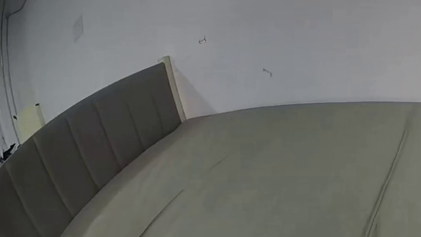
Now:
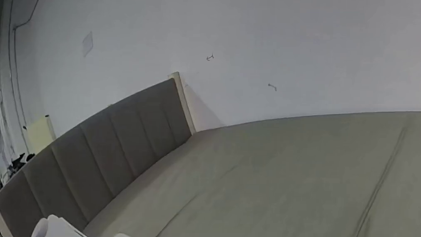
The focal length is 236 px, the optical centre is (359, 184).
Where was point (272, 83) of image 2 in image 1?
[268, 68]
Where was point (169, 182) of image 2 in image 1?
[155, 174]
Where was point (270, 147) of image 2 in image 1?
[264, 137]
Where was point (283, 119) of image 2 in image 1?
[279, 107]
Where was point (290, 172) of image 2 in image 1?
[286, 165]
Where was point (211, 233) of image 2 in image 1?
[199, 233]
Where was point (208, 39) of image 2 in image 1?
[201, 21]
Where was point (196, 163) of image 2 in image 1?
[184, 153]
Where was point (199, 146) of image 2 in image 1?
[189, 134]
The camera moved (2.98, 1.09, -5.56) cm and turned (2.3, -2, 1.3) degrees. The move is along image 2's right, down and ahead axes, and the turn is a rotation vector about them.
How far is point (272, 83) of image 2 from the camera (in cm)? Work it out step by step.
In image 1: (268, 68)
Lens distortion: too large to triangulate
Depth ~ 102.9 cm
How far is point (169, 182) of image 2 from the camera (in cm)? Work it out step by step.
In image 1: (155, 174)
Lens distortion: too large to triangulate
Depth ~ 67.0 cm
